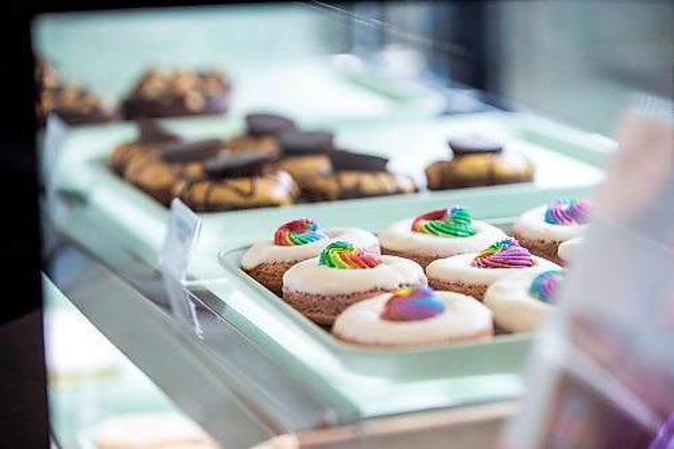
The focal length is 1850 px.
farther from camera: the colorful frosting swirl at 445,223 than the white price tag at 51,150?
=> No
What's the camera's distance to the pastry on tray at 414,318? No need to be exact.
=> The camera's distance to the pastry on tray at 414,318 comes out to 1.0m.
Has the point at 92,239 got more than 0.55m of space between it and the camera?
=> Yes
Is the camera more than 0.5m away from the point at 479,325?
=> Yes
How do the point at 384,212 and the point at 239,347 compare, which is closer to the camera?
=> Comparing how far the point at 384,212 and the point at 239,347 are from the camera, the nearer is the point at 239,347.
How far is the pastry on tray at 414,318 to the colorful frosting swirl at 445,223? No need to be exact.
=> distance from the pastry on tray at 414,318 to the colorful frosting swirl at 445,223 is roughly 0.2m
